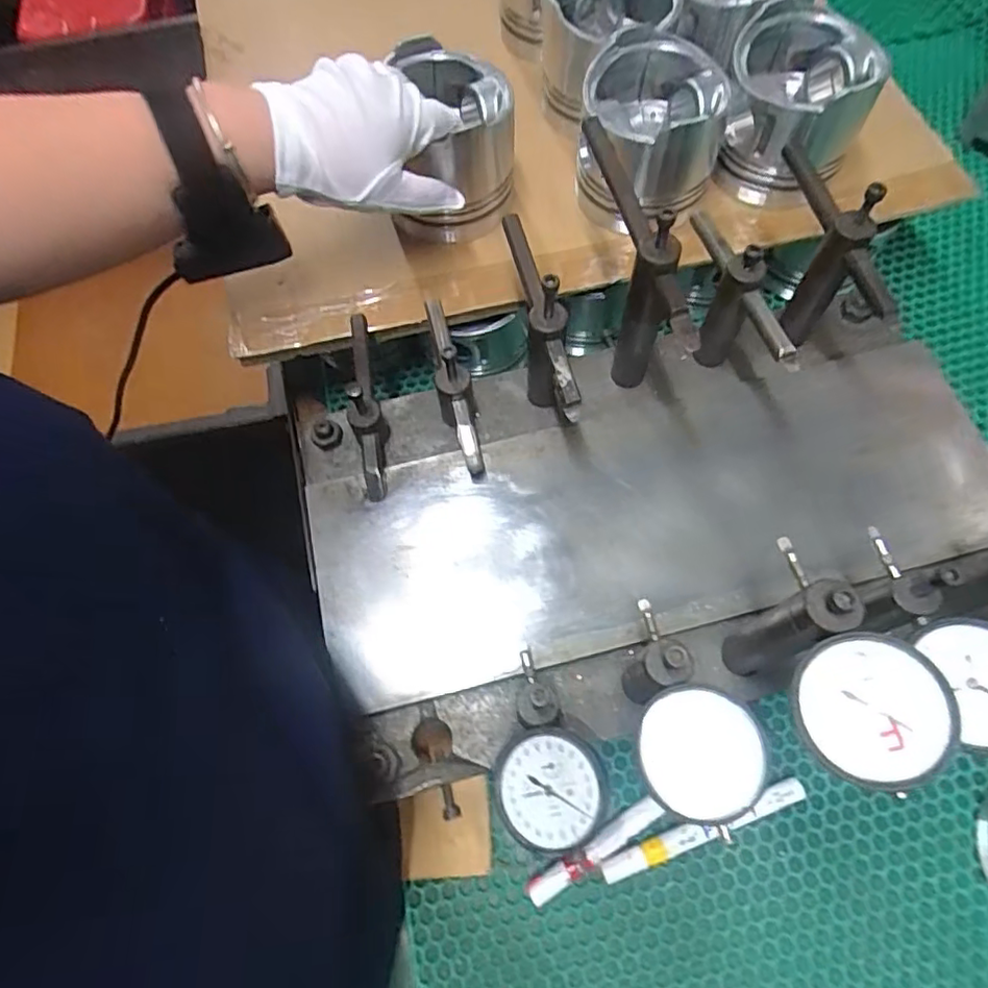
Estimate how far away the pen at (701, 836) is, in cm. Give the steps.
Edge pixels: (601, 876), (805, 789)
Real size across the line of sight ≈ 15.0 cm
Size in the image = √((805 − 601)² + (876 − 789)²) = 222 px
Focal length ≈ 630 px
Depth = focal length × real size ÷ size in the image = 630 × 15.0 ÷ 222 = 42.6 cm
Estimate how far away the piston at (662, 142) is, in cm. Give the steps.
Edge pixels: (625, 30), (625, 233)
Real size across the line of sight ≈ 16.1 cm
Size in the image = 233 − 30 = 203 px
Depth = focal length × real size ÷ size in the image = 630 × 16.1 ÷ 203 = 50.0 cm
